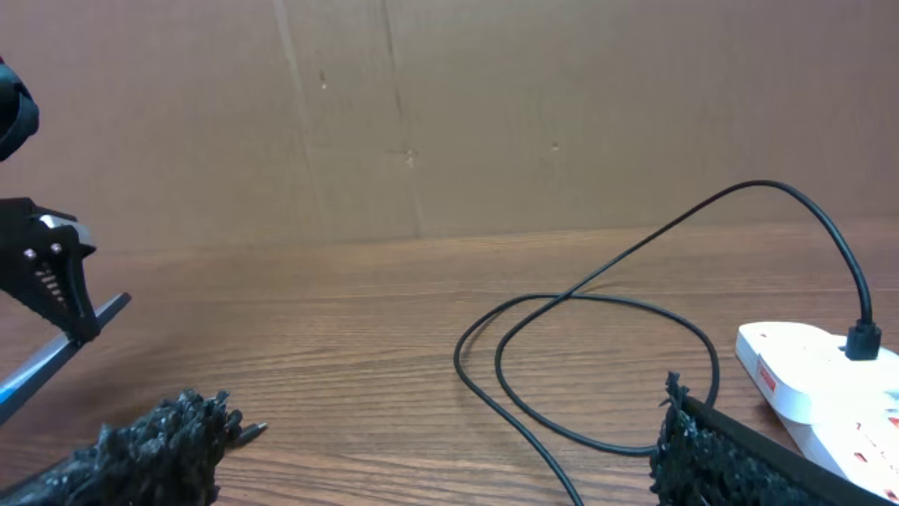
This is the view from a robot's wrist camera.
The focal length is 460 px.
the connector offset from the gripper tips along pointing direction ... 14 centimeters
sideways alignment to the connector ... right 24 centimeters
